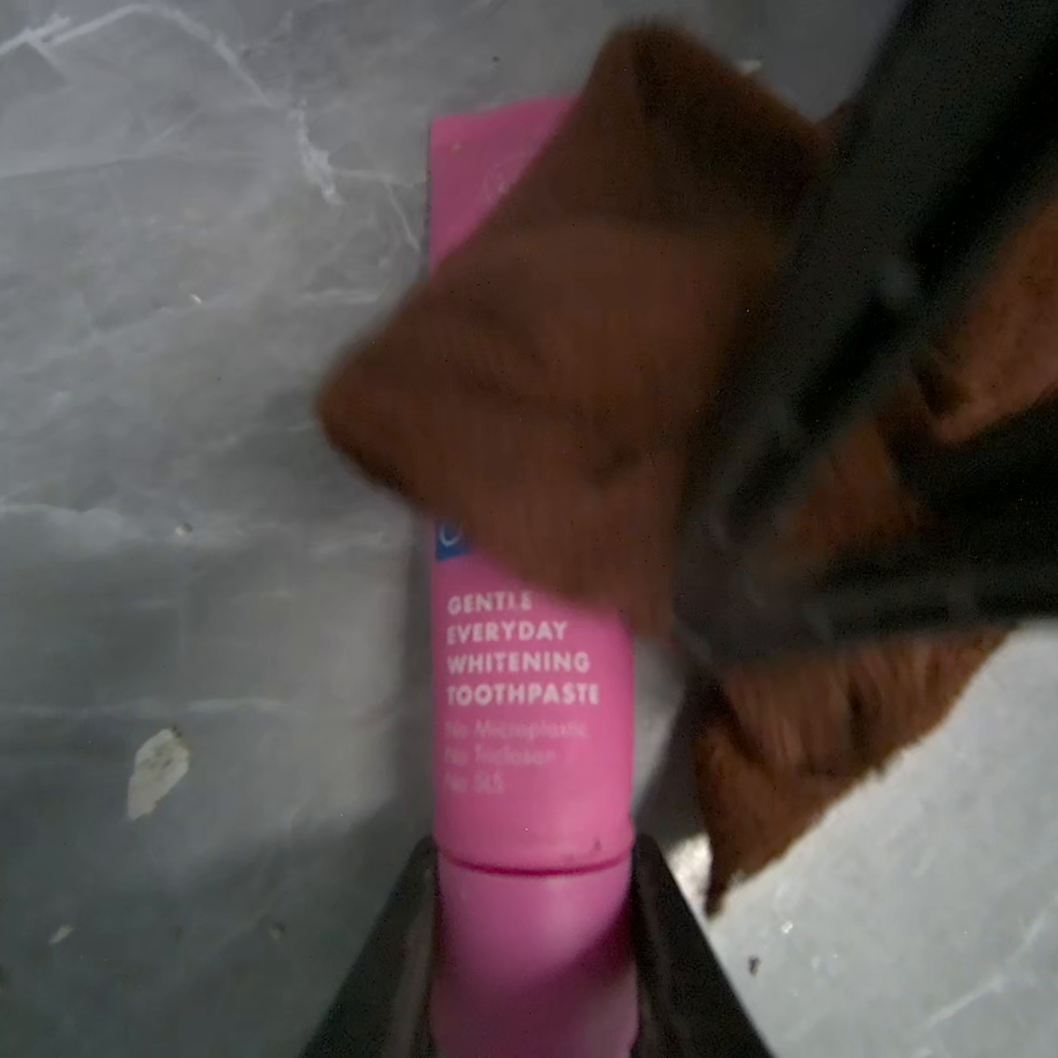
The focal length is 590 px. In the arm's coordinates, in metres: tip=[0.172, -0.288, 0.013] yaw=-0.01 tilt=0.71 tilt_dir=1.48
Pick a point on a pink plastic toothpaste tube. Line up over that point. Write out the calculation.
Pink plastic toothpaste tube: at (524, 715)
Going straight down, the gripper lands at: (552, 865)
Error right in the picture ≈ -0.005 m
Error up in the picture ≈ 0.022 m
Picture right, in the arm's axes = (cos(yaw), sin(yaw)) = (cos(-0.01), sin(-0.01)) = (1.000, -0.010)
Picture up, in the arm's axes = (-sin(yaw), cos(yaw)) = (0.010, 1.000)
Move = error right * picture right + error up * picture up = -0.005 * (1.000, -0.010) + 0.022 * (0.010, 1.000) = (-0.005, 0.022) m
Target = tip + move = (0.172, -0.288) + (-0.005, 0.022) = (0.167, -0.266) m
Length of the move = sqrt((-0.005)^2 + 0.022^2) = 0.023 m
Lined up before moving (within 0.02 m)? 0.023 >= 0.02, so no
